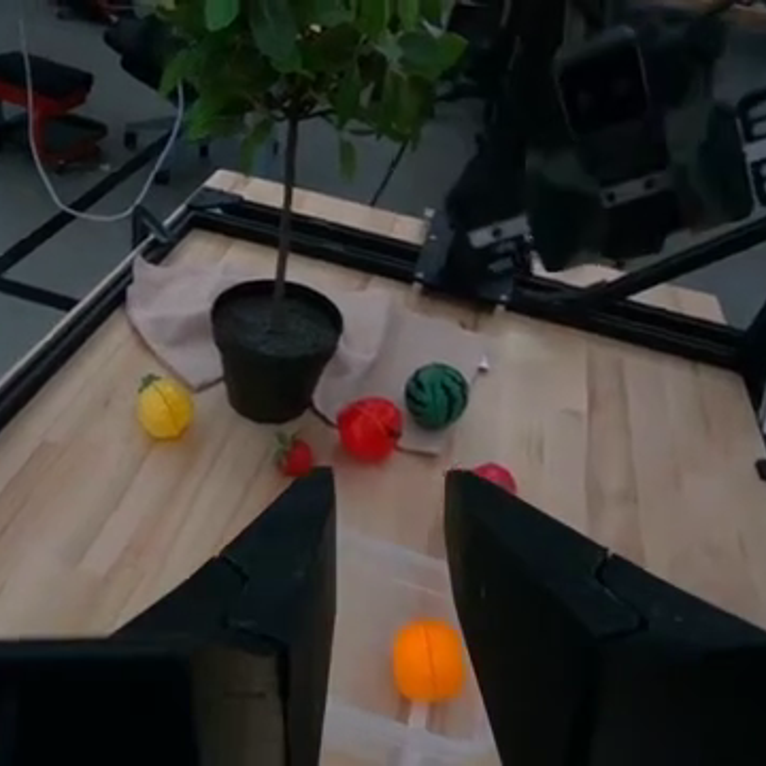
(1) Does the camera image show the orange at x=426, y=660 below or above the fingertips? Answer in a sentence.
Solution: In the camera image, the orange at x=426, y=660 is below the fingertips.
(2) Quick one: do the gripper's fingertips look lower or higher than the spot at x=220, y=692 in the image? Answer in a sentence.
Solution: In the image, the gripper's fingertips appear higher than the spot at x=220, y=692.
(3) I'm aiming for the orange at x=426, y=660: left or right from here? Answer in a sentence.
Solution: To reach the orange at x=426, y=660, the hand has to go right.
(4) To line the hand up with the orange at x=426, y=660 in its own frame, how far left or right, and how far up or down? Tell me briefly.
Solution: Move the gripper 2.0 in right and 10.4 in down.
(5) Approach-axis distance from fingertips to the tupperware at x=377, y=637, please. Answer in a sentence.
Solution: Moving straight along its axis, the tool tip reaches the level of the tupperware at x=377, y=637 after 12.7 in.
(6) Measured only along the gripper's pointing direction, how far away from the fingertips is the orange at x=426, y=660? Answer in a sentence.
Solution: The orange at x=426, y=660 lies ahead of the gripper tips, along the gripper axis, by 10.5 in.
